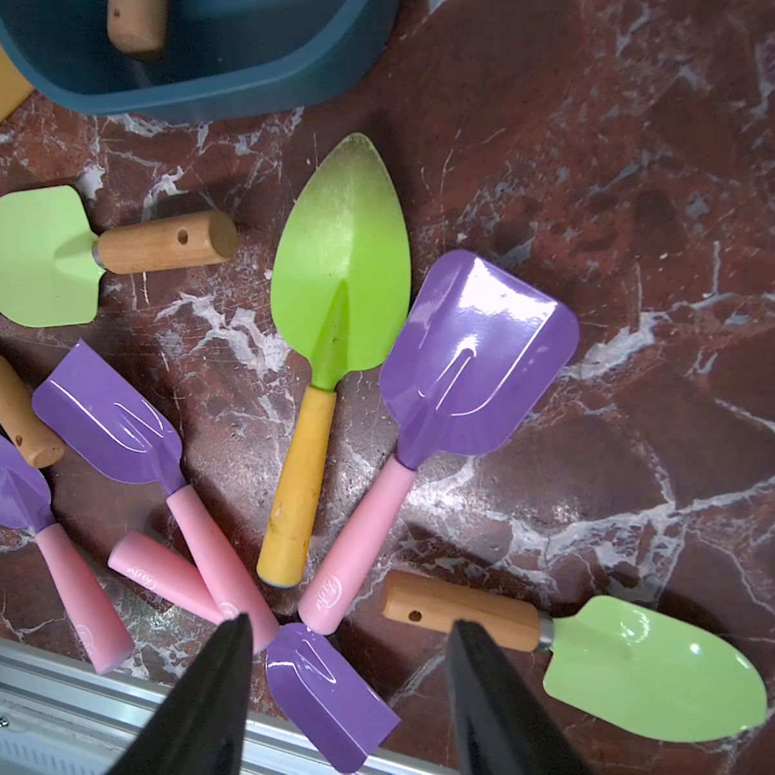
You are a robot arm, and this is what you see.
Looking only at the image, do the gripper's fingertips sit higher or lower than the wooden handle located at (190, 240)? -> lower
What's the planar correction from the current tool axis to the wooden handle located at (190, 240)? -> 0.075 metres left and 0.055 metres up
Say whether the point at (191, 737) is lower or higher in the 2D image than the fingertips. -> lower
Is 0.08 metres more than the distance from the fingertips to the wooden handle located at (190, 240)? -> no
